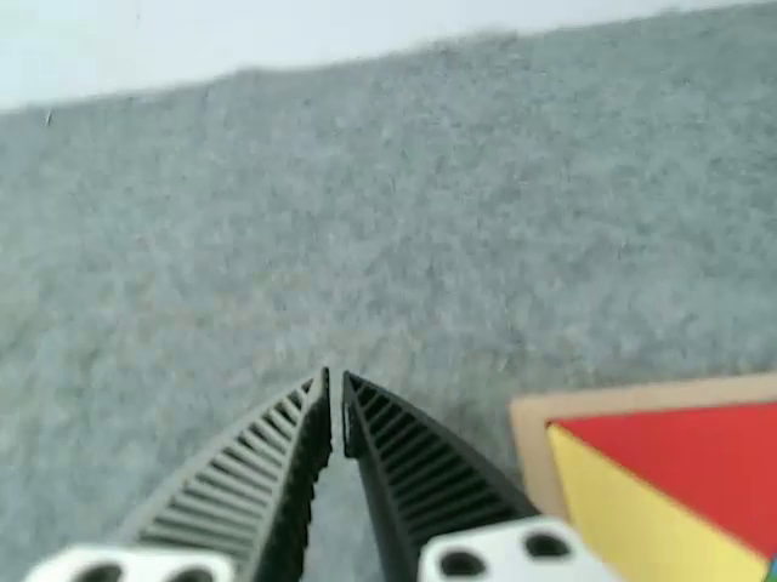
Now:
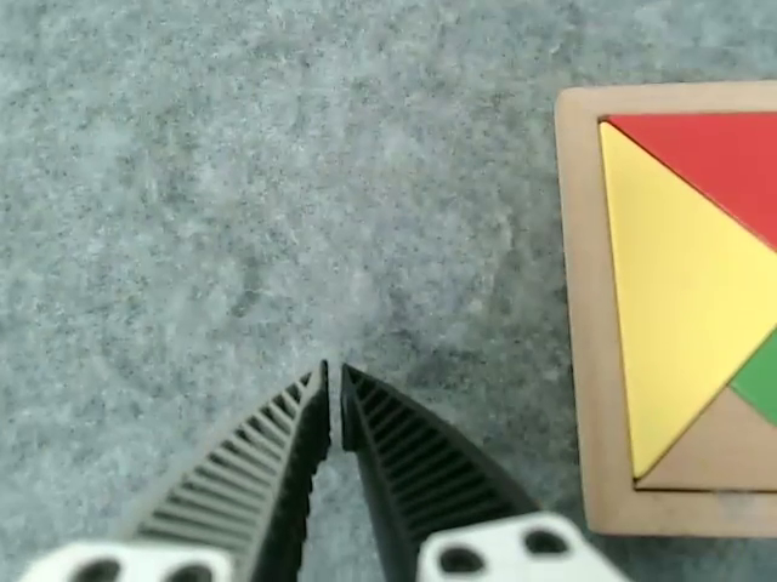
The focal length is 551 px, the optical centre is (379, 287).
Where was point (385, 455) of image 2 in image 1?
on the gripper
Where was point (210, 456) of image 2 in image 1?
on the gripper
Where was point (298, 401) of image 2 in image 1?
on the gripper
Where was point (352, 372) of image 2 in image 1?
on the gripper
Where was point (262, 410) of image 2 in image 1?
on the gripper
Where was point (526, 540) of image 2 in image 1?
on the gripper
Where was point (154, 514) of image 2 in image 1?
on the gripper
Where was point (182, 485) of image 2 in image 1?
on the gripper
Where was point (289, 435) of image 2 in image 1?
on the gripper
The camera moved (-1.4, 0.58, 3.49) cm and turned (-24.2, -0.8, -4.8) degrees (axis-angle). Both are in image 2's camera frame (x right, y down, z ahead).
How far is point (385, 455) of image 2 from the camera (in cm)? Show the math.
Match in image 1: it moves with the camera, so can't triangulate
Depth by eye ≈ 9.8 cm
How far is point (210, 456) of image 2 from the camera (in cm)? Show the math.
Match in image 1: it moves with the camera, so can't triangulate
Depth by eye ≈ 9.5 cm
